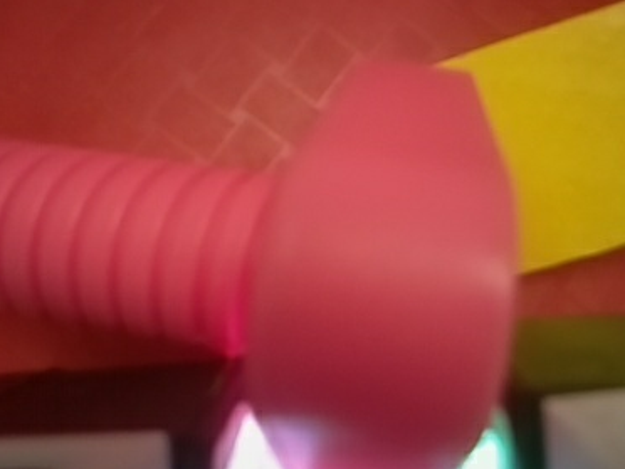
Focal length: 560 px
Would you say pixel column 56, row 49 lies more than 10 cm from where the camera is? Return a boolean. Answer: False
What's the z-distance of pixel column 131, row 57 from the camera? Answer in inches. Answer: Approx. 2.9 in
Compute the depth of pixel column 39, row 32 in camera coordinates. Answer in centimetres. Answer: Approx. 7.3 cm
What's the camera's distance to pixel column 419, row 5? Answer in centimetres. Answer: Approx. 7.8 cm
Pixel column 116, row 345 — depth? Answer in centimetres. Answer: Approx. 7.3 cm
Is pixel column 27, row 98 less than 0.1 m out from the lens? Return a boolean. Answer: True
